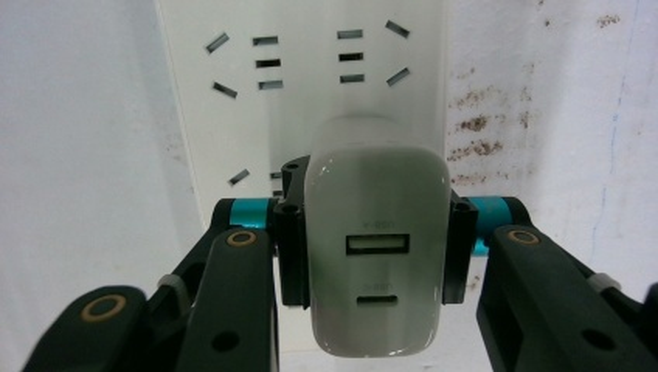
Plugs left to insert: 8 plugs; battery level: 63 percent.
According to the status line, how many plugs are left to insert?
8 plugs
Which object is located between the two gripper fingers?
The white charger
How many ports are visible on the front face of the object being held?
There are two ports visible on its front face.
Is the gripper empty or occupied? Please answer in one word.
Occupied
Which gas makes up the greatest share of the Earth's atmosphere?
Nitrogen
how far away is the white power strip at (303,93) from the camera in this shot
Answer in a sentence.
The white power strip at (303,93) sits 106 mm from the camera.
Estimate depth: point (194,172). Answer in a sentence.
The range from the camera to point (194,172) is 113 mm.
